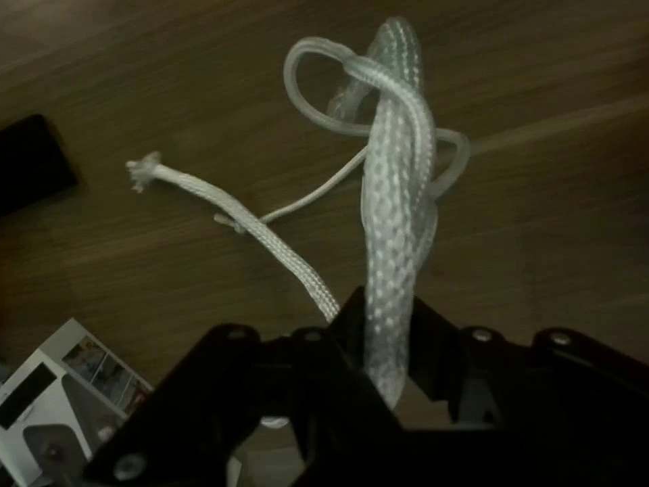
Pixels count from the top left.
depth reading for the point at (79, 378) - 18 inches.
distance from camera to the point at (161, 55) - 16 inches.
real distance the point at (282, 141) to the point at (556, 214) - 9 inches.
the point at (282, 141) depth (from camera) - 16 inches.
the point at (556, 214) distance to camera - 17 inches.
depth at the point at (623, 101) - 15 inches.
